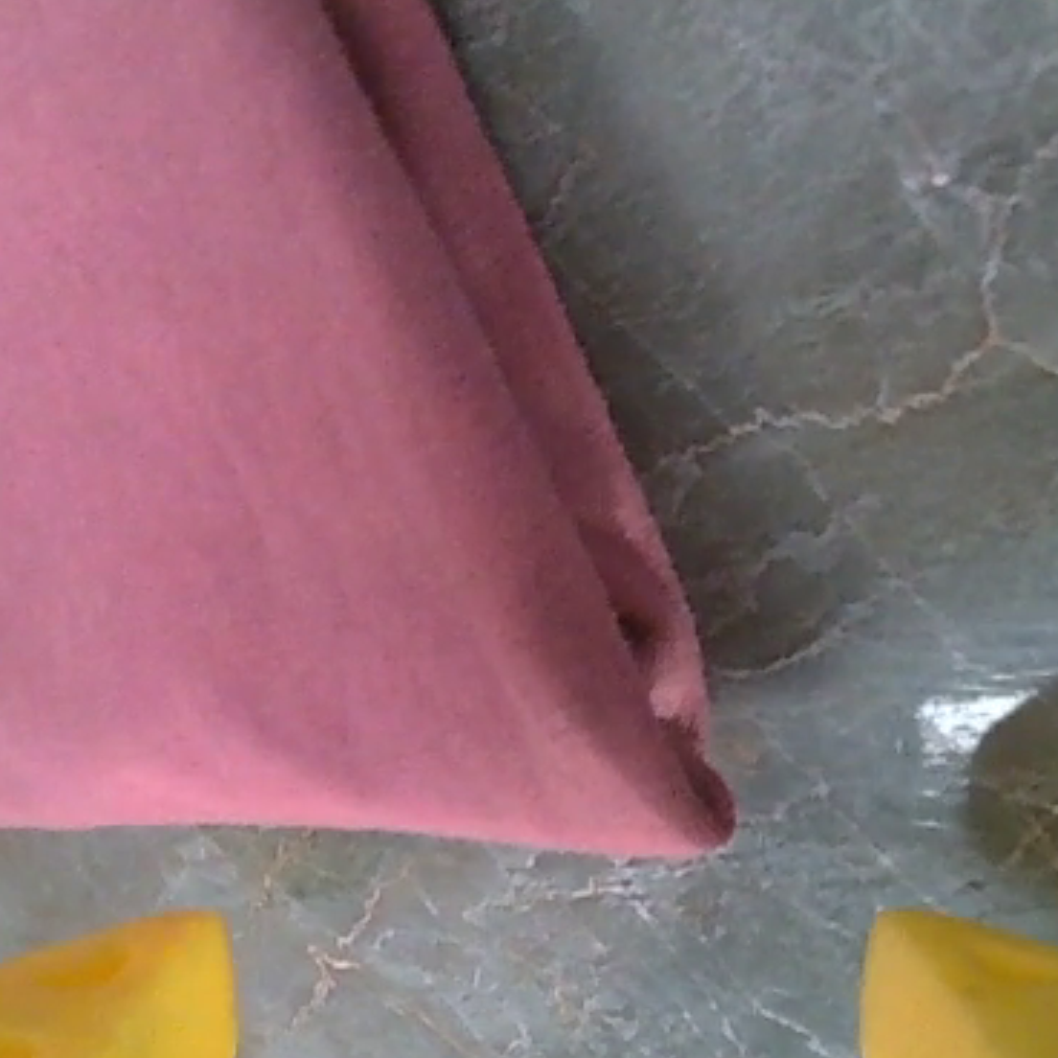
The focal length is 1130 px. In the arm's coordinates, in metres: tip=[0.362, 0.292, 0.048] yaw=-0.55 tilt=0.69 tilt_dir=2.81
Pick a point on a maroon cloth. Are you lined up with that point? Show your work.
Maroon cloth: pixel (87, 311)
Going straight down, the gripper lands at: (718, 778)
Offset right in the picture ≈ -0.068 m
Offset up in the picture ≈ 0.037 m
Picture right, in the arm's axes = (cos(yaw), sin(yaw)) = (cos(-0.55), sin(-0.55)) = (0.853, -0.523)
Picture up, in the arm's axes = (-sin(yaw), cos(yaw)) = (0.523, 0.853)
Move = offset right × picture right + offset up × picture up = -0.068 × (0.853, -0.523) + 0.037 × (0.523, 0.853) = (-0.039, 0.067) m
New position = tip + move = (0.362, 0.292) + (-0.039, 0.067) = (0.323, 0.359) m
Length of the move = √((-0.039)² + 0.067²) = 0.078 m
Lined up (within 0.02 m)? 0.078 ≥ 0.02, so no
